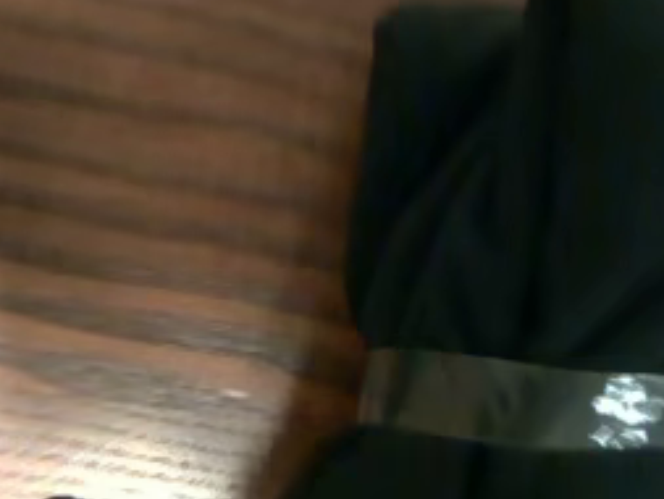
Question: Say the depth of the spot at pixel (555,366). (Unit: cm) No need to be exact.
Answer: 13 cm.

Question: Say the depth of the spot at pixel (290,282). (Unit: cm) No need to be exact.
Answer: 17 cm.

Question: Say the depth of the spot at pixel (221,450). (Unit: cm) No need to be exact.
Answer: 17 cm.

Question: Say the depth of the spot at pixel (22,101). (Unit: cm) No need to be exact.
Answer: 17 cm.

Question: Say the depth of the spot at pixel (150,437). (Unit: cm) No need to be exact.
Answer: 17 cm.

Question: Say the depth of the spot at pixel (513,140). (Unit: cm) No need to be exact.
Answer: 13 cm.

